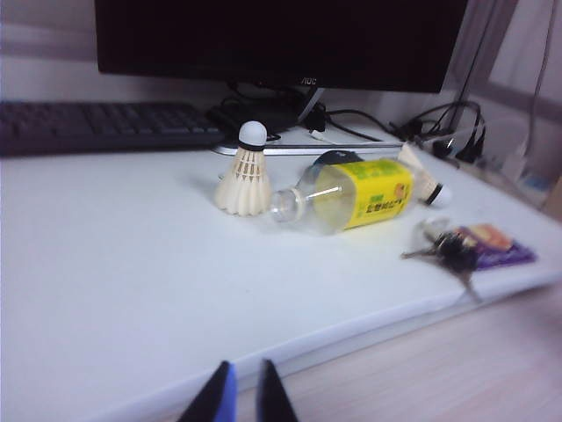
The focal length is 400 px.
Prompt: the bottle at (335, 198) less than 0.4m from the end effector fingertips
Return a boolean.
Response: true

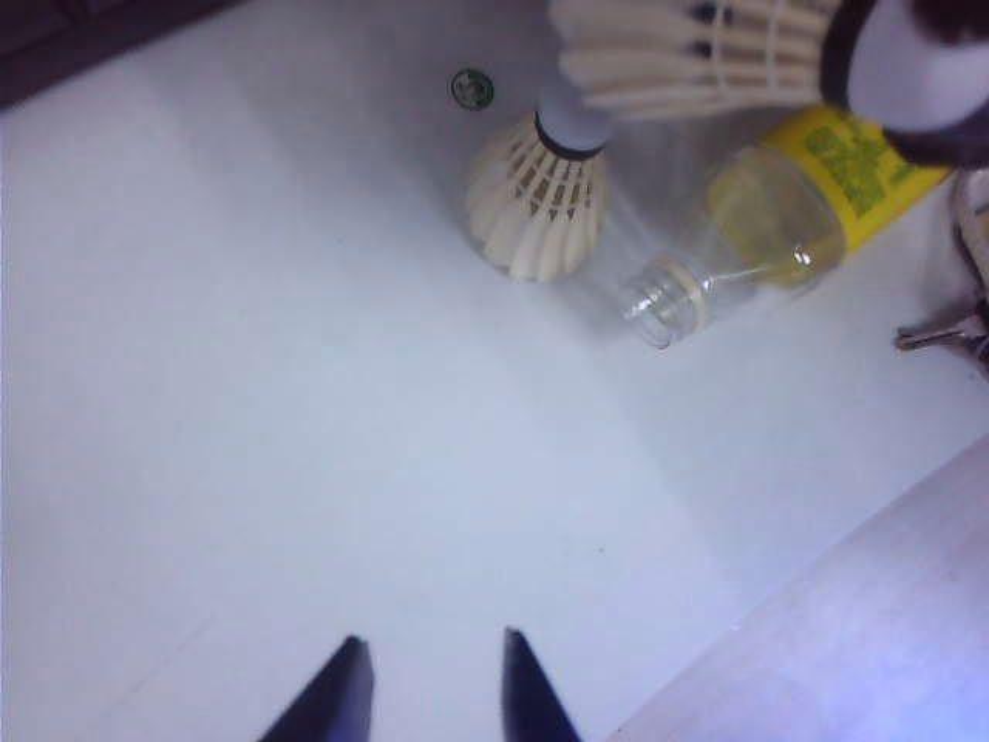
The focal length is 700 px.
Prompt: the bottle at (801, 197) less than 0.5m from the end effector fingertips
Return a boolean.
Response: true

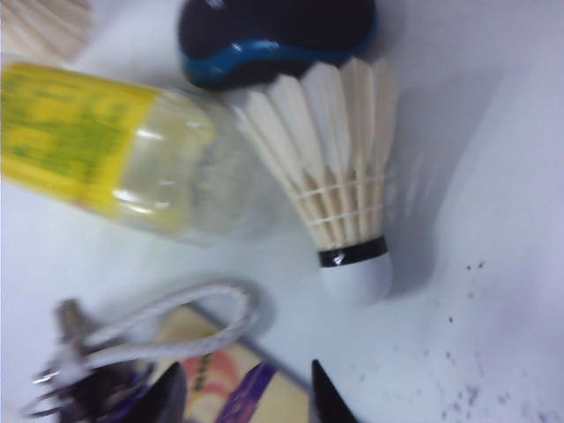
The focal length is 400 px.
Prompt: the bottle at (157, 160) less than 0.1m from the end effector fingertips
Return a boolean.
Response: true

